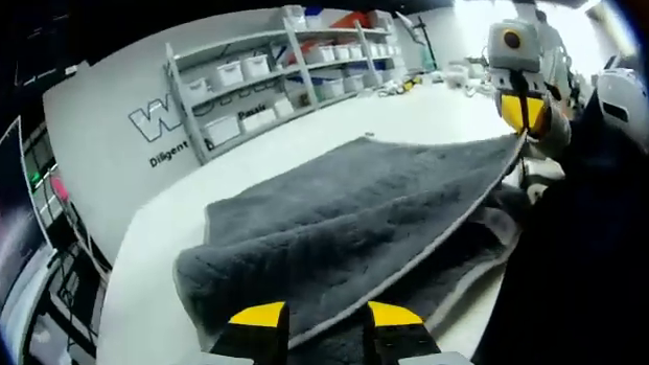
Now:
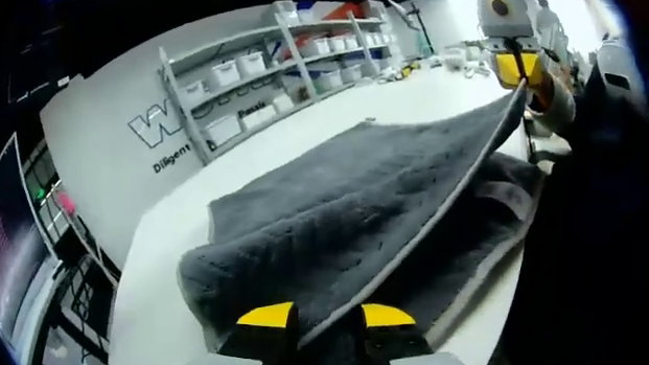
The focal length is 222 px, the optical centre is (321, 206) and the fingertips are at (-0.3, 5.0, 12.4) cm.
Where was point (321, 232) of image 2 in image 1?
[314, 248]
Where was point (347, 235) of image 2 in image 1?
[338, 255]
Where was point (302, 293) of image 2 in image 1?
[292, 301]
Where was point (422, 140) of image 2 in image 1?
[419, 161]
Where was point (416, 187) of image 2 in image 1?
[406, 219]
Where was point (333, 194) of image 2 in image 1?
[329, 206]
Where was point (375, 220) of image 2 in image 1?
[365, 244]
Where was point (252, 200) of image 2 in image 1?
[250, 205]
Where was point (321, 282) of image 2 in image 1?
[311, 292]
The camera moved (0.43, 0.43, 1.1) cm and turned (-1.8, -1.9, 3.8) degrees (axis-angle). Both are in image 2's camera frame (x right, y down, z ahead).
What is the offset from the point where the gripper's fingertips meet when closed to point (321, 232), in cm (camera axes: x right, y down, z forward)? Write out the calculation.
Same point in image 1: (314, 248)
Lens distortion: small
With the camera's turn undone = (314, 248) rotated by (1.8, 1.9, -3.8) degrees = (324, 241)
Disparity in y = 241 − 232 = 9 px, too small to triangulate
Depth by eye ≈ 15.0 cm
Right of the camera = (x − centre x) × depth ÷ focal length = (321 − 321) × 15.0 ÷ 222 = 0.0 cm
Down from the camera = (y − centre y) × depth ÷ focal length = (232 − 206) × 15.0 ÷ 222 = 1.8 cm
From the fingertips = (right, down, depth) − fingertips = (0.0, 1.8, 15.0) − (-0.3, 5.0, 12.4) = (0.3, -3.2, 2.6) cm
If I closed now, would that point be between the fingertips? no
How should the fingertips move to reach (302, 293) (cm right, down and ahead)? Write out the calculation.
Same point in image 1: (292, 301)
Lens distortion: small
With the camera's turn undone = (292, 301) rotated by (1.8, 1.9, -3.8) degrees = (306, 294)
Disparity in x = 306 − 302 = 4 px, too small to triangulate
Depth by eye ≈ 13.5 cm
Right of the camera ≈ -1.2 cm
Down from the camera ≈ 5.6 cm
From the fingertips = (right, down, depth) − fingertips = (-1.2, 5.6, 13.5) − (-0.3, 5.0, 12.4) = (-0.9, 0.6, 1.1) cm
If I closed now, would that point be between the fingertips? maybe
